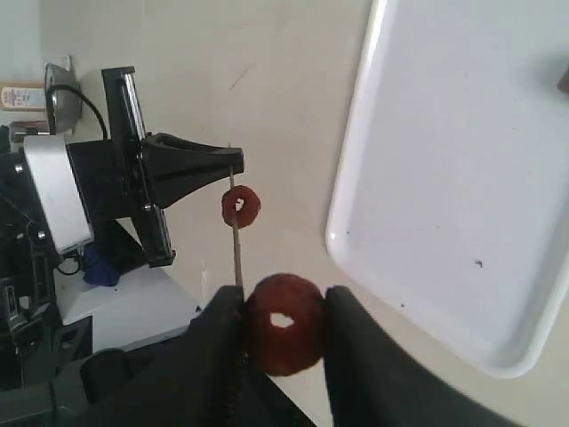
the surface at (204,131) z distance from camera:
25.1 inches
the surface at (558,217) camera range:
10.1 inches
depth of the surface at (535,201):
10.5 inches
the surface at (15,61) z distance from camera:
74.8 inches
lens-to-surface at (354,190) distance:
15.4 inches
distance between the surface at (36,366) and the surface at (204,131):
52.0 inches
